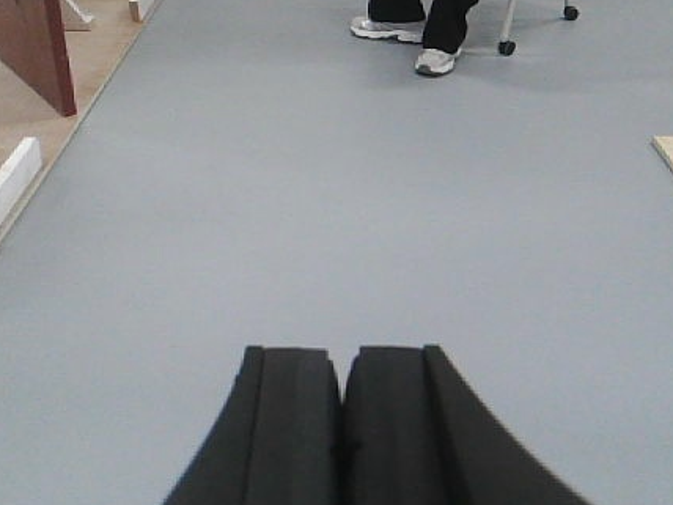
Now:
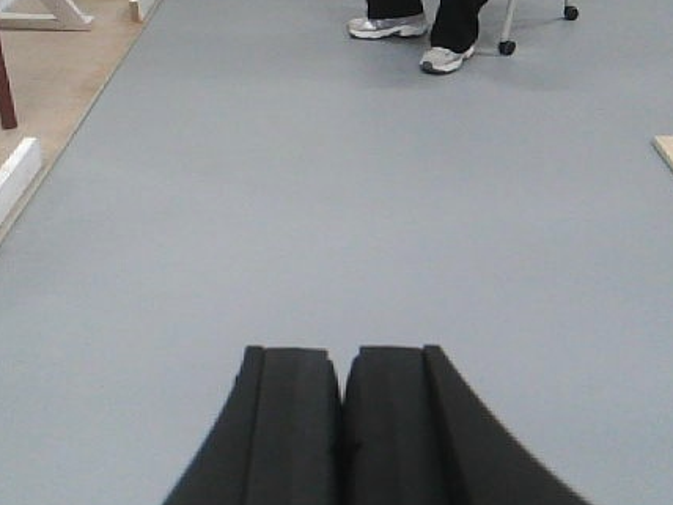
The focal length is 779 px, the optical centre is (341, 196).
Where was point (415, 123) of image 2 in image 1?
[415, 123]
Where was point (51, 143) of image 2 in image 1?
[51, 143]
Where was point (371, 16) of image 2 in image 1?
[371, 16]
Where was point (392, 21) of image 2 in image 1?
[392, 22]
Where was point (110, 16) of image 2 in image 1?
[110, 16]
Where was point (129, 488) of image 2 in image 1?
[129, 488]
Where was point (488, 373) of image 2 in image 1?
[488, 373]
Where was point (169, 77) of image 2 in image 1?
[169, 77]
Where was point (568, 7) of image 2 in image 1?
[568, 7]
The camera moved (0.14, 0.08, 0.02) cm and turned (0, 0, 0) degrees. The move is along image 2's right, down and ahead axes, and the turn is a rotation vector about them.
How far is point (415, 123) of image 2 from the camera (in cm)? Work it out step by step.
Match in image 1: (415, 123)
Lens distortion: small
Corrected for the turn = (415, 123) rotated by (0, 0, 0) degrees = (415, 123)
Shift in x = 415 − 415 = 0 px, too small to triangulate
Depth ≈ 225.5 cm
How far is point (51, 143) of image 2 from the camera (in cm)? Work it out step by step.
Match in image 1: (51, 143)
Lens distortion: small
Corrected for the turn = (51, 143) rotated by (0, 0, 0) degrees = (51, 143)
Shift in x = 51 − 51 = 0 px, too small to triangulate
Depth ≈ 207.4 cm
